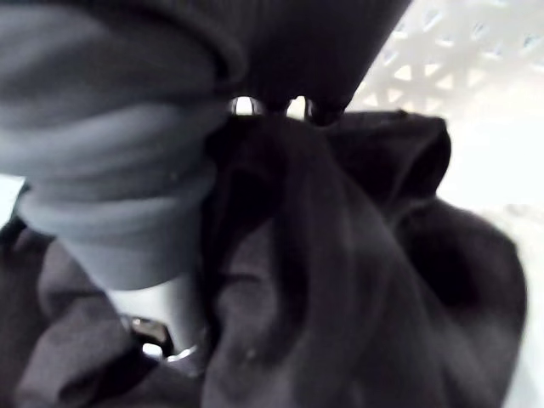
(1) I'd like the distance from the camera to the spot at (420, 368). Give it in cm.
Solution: The spot at (420, 368) sits 7.7 cm from the camera.
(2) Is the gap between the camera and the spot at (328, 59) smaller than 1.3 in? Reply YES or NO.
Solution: NO
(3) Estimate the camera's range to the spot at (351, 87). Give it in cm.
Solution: In camera coordinates, the spot at (351, 87) has a depth of 9.4 cm.
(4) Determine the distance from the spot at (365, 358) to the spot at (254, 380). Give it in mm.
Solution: The spot at (254, 380) lies at a distance from the spot at (365, 358) of about 30 mm.
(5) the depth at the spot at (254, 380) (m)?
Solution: From the viewpoint of this photo, the spot at (254, 380) is 0.066 m away.
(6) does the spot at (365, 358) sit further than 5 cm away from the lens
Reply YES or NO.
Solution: YES
